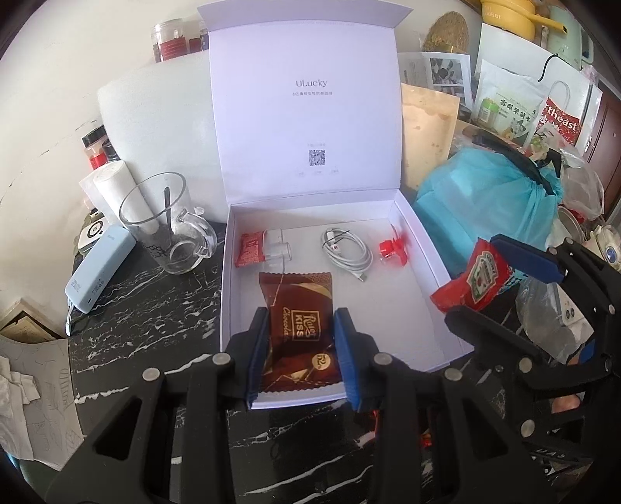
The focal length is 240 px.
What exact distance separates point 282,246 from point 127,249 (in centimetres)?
25.3

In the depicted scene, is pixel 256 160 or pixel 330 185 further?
pixel 330 185

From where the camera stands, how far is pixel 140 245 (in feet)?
1.046

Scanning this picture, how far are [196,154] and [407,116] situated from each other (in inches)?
10.39

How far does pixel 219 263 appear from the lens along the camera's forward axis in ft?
0.974

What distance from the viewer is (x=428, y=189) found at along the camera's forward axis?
0.870ft

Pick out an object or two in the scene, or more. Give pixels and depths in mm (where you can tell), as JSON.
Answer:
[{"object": "open white box", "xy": [435, 256], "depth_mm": 232}, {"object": "red fan", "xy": [392, 248], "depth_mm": 279}, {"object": "glass mug", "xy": [167, 225]}, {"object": "small red packet", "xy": [250, 250], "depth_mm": 268}, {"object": "brown chocolate packet", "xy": [297, 330], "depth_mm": 109}, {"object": "coiled white cable", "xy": [346, 252]}]

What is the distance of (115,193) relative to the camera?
24.4 centimetres

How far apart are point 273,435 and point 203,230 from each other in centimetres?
21.5

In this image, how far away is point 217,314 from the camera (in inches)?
9.97

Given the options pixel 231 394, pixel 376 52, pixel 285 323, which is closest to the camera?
pixel 231 394

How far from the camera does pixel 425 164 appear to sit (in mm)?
276

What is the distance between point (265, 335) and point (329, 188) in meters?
0.224

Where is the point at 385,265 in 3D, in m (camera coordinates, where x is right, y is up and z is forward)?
(0.104, -0.021, 0.286)

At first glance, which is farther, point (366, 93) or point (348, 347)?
point (366, 93)

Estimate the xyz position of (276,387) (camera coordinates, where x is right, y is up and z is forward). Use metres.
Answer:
(-0.011, -0.060, 0.091)

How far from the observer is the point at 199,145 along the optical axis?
0.246 metres

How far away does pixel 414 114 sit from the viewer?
23.9cm
